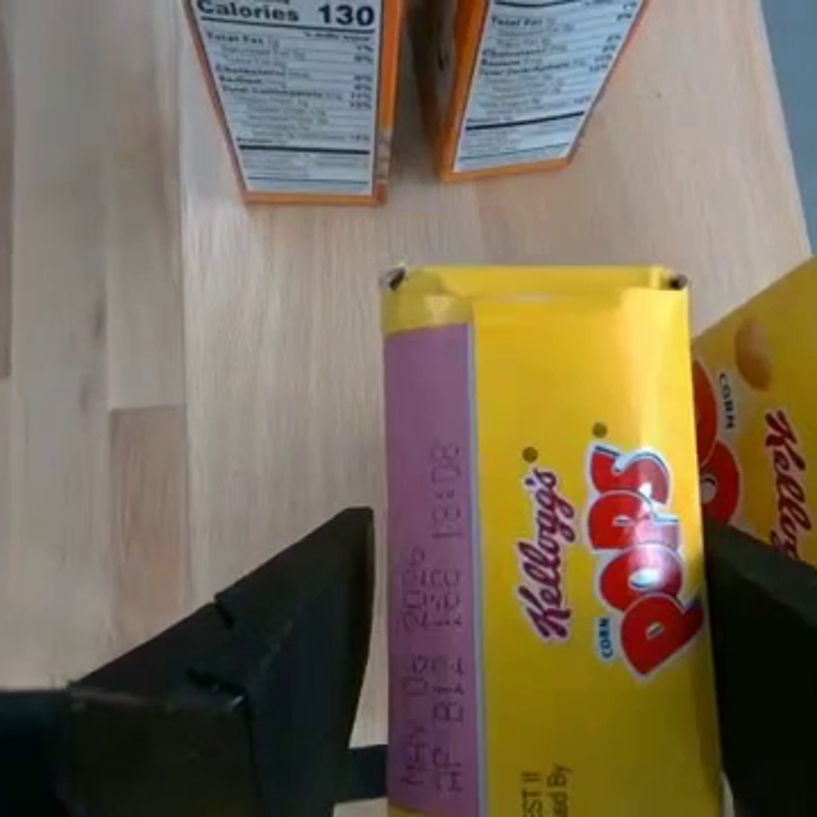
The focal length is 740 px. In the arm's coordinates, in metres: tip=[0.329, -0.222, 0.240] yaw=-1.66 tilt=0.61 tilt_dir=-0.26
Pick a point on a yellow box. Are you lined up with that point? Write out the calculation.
Yellow box: pixel (568, 545)
Where the gripper would land if lowered vertically: (528, 533)
Error right in the picture ~ -0.001 m
Error up in the picture ~ -0.003 m
Picture right, in the arm's axes = (cos(yaw), sin(yaw)) = (cos(-1.66), sin(-1.66)) = (-0.089, -0.996)
Picture up, in the arm's axes = (-sin(yaw), cos(yaw)) = (0.996, -0.089)
Move = error right * picture right + error up * picture up = -0.001 * (-0.089, -0.996) + (-0.003) * (0.996, -0.089) = (-0.003, 0.001) m
New position = tip + move = (0.329, -0.222) + (-0.003, 0.001) = (0.326, -0.221) m
Length of the move = sqrt((-0.003)**2 + 0.001**2) = 0.003 m
Lined up (within 0.02 m)? 0.003 < 0.02, so yes
